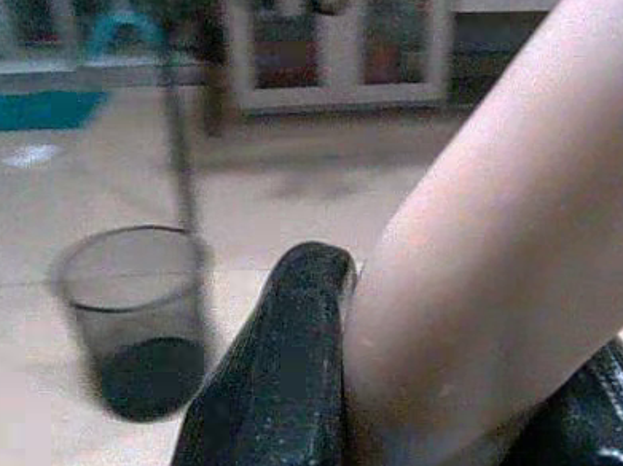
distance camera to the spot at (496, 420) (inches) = 2.5
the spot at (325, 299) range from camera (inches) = 2.7
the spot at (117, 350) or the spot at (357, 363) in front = spot at (357, 363)
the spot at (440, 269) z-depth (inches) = 2.3
